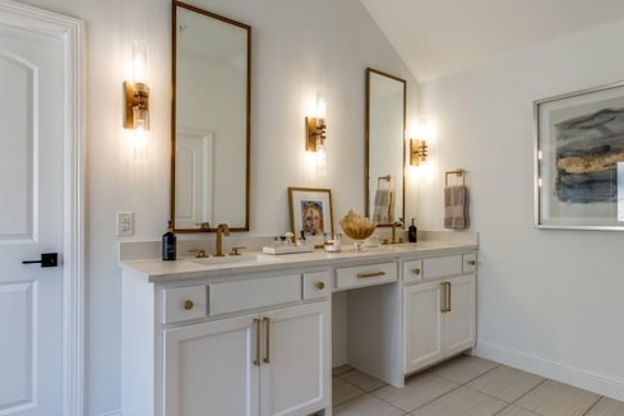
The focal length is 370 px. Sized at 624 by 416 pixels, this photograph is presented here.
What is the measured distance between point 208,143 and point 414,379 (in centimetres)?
214

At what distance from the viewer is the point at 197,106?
7.05ft

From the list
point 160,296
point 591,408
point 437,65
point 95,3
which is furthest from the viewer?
point 437,65

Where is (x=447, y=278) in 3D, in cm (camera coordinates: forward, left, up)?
(285, -100, -53)

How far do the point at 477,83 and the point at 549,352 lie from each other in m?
2.12

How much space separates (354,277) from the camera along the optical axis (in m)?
2.24

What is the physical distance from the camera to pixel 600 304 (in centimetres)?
253

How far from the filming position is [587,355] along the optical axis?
8.43ft

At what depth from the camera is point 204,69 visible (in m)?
2.19

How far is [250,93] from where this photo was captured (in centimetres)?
238

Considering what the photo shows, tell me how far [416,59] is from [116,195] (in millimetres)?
2771

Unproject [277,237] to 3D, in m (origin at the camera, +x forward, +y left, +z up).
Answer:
(2.47, 0.24, -0.20)

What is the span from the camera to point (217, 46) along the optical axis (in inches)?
87.9

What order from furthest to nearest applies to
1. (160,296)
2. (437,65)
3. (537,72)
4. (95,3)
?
(437,65), (537,72), (95,3), (160,296)

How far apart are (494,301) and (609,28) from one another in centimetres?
201

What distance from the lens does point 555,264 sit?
272cm

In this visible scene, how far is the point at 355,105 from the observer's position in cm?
303

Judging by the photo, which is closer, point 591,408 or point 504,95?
point 591,408

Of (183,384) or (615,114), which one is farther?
(615,114)

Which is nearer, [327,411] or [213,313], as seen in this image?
[213,313]

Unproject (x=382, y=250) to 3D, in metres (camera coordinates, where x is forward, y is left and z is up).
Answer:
(2.54, -0.47, -0.29)

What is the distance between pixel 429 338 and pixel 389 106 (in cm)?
192

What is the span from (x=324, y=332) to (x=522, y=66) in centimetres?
246
